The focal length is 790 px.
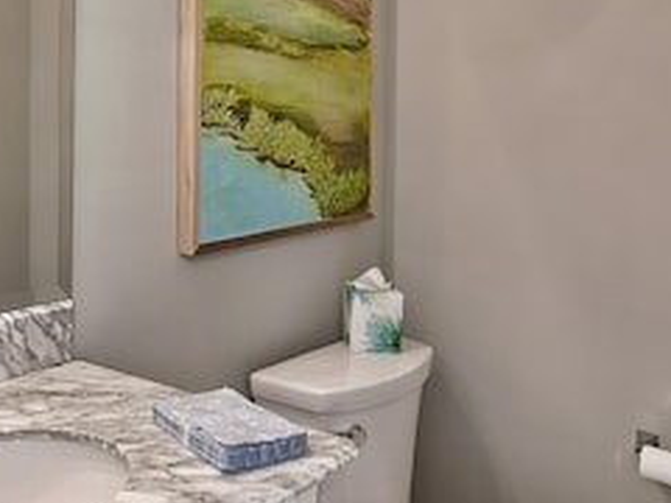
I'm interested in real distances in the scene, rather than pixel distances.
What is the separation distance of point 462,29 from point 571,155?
0.40 m

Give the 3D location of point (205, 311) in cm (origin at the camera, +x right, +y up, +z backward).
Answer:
(-26, -11, -155)

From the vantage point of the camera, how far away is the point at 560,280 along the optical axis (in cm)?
183

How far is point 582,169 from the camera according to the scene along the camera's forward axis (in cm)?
177

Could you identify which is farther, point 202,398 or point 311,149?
point 311,149

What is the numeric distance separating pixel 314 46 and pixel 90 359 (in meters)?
0.81

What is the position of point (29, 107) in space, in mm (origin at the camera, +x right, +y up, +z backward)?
(-493, 232, -1214)

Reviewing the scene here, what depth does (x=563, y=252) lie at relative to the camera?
71.7 inches

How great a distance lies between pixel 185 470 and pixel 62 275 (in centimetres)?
50

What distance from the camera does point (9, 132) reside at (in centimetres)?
120

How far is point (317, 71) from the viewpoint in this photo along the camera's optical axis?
5.59 ft

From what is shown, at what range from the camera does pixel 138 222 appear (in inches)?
54.7

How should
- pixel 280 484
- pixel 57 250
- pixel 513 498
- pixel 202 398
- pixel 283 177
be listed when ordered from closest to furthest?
pixel 280 484, pixel 202 398, pixel 57 250, pixel 283 177, pixel 513 498

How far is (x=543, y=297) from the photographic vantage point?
1.86 metres

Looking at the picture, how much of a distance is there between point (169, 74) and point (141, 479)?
768 mm

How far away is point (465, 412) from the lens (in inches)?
79.1

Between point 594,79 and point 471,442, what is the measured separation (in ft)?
2.99

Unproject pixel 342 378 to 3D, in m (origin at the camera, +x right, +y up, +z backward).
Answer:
(0.01, -0.24, -1.62)

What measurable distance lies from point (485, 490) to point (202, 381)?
82 centimetres

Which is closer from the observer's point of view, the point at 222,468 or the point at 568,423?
the point at 222,468

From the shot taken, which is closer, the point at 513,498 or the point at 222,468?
the point at 222,468

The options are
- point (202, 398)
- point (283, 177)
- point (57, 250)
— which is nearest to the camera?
point (202, 398)

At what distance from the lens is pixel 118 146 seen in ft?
4.36
